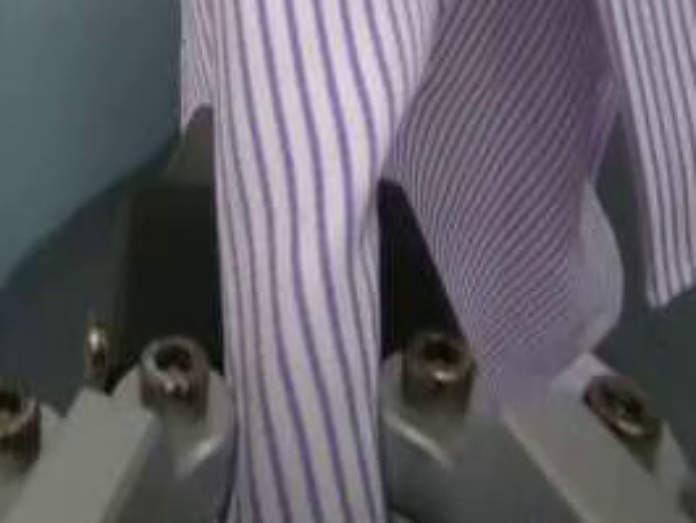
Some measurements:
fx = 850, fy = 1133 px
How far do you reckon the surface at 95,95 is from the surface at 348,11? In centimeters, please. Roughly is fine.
61 centimeters
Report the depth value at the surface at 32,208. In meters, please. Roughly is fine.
0.73 meters
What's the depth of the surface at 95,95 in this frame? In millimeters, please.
680 millimeters
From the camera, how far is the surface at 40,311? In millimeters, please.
748 millimeters
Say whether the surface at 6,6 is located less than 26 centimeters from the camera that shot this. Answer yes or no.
no
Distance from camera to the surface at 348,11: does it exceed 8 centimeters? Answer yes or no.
yes
